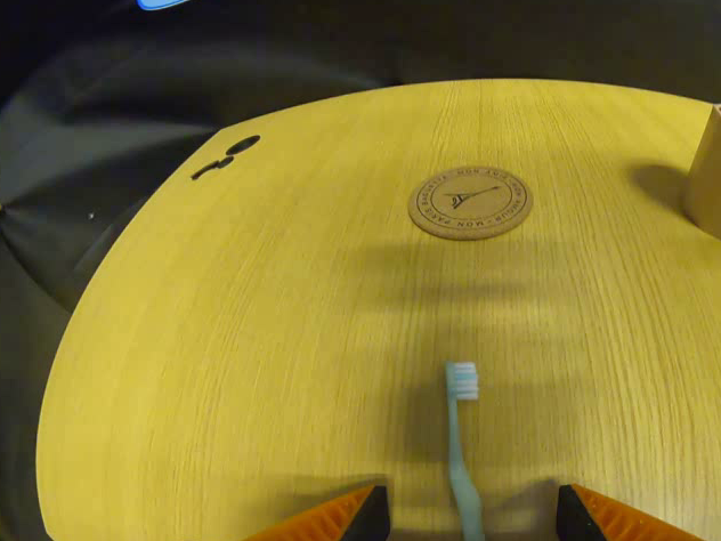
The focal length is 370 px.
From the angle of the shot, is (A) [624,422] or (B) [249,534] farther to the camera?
(B) [249,534]

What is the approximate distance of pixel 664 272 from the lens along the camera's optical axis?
0.563 ft

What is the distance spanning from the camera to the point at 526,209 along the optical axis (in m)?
0.24

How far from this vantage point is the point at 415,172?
1.045 ft

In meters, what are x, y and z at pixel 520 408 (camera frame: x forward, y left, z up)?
(0.150, -0.075, -0.074)

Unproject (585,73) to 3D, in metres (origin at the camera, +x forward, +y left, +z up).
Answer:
(0.390, -0.283, 0.350)

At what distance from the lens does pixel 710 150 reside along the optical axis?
148 millimetres

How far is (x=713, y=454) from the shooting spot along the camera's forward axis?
0.09m

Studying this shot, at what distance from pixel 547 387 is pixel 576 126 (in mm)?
333

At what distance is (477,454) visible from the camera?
14.1cm

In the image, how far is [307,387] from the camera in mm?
198

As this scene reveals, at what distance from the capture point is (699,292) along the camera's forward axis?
15.2cm

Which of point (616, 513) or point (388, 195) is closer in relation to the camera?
point (616, 513)

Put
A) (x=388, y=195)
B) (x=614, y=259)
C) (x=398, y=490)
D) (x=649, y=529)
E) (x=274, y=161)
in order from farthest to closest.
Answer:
1. (x=274, y=161)
2. (x=388, y=195)
3. (x=614, y=259)
4. (x=398, y=490)
5. (x=649, y=529)

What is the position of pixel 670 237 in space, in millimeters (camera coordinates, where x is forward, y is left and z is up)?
(188, -209, 38)

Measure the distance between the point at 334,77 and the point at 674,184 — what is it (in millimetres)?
485

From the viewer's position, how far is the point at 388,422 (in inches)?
6.60

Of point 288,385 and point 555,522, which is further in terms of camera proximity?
point 288,385

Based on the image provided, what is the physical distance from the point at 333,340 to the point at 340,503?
113 millimetres

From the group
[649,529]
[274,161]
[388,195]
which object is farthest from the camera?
[274,161]

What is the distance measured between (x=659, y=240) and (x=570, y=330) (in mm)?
114

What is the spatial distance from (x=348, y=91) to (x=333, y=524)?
23.73 inches
